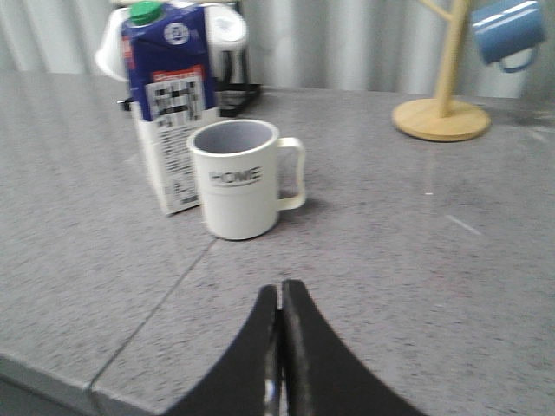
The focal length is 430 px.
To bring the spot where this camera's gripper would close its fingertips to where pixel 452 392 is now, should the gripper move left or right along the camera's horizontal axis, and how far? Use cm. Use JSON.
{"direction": "right", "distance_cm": 11.0}

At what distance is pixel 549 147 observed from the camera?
532 millimetres

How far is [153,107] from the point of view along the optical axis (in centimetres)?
39.8

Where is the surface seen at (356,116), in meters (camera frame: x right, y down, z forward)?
(0.127, -0.126, 0.662)

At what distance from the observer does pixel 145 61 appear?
37.5 cm

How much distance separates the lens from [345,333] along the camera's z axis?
317 millimetres

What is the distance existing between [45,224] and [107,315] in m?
0.179

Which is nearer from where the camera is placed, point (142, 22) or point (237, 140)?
point (142, 22)

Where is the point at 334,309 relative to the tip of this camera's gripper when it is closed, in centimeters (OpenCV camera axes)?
(4.4, 5.6, 22.1)

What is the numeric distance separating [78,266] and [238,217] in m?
0.158

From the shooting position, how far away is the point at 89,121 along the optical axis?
72.5 cm

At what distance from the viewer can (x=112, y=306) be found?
35.9 cm

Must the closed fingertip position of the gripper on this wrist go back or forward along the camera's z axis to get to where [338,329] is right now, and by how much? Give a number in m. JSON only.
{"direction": "forward", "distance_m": 0.204}

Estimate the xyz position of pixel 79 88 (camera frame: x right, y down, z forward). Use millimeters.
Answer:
(-402, -225, 886)

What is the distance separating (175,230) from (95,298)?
0.103 m

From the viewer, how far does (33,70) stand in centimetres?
105.9

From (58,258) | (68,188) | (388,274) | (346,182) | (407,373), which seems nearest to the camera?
(407,373)

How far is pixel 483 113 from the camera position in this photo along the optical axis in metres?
0.605

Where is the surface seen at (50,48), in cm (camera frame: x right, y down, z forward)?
(-52.1, -34.9, 100.1)

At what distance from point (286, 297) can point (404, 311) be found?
0.254 meters

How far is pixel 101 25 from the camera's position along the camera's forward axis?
3.012ft

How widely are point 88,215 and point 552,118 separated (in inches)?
24.46

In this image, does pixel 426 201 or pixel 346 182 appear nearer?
pixel 426 201

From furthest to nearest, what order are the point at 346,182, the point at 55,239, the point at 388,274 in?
the point at 346,182 > the point at 55,239 > the point at 388,274

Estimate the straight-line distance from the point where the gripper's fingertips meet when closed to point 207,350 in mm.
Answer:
219

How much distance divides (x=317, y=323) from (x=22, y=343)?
330mm

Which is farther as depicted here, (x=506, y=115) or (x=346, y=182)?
(x=506, y=115)
